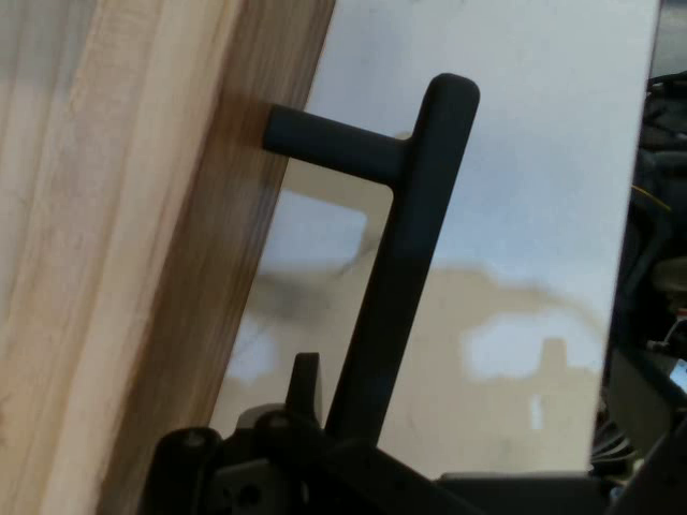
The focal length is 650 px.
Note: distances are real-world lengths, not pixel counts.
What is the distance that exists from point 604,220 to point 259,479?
179mm

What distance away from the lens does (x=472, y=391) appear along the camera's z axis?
0.801ft

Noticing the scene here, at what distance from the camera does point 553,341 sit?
243 mm

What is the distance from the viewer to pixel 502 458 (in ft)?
0.797

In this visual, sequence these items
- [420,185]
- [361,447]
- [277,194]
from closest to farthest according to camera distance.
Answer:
[361,447] < [420,185] < [277,194]

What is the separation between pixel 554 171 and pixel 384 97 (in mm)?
70

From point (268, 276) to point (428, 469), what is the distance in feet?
0.311

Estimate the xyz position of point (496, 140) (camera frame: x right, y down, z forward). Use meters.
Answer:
(0.058, -0.044, 0.246)

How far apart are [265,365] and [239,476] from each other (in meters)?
0.138

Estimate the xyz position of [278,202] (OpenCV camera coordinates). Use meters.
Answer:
(-0.025, -0.021, 0.251)

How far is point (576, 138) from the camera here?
0.245 metres

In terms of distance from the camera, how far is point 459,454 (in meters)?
0.244

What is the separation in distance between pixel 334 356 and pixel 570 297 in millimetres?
91

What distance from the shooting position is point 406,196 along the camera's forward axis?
0.552ft

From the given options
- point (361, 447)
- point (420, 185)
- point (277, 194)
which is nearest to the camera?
point (361, 447)

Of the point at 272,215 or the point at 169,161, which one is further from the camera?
the point at 272,215

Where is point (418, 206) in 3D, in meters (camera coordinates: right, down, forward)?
(0.019, -0.013, 0.168)

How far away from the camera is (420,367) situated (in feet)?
0.806

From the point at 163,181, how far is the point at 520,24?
18.2 cm

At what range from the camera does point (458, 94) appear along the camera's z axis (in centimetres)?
16.7

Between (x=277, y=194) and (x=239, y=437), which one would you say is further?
(x=277, y=194)

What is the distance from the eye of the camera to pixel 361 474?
103mm

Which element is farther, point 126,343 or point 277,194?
point 277,194
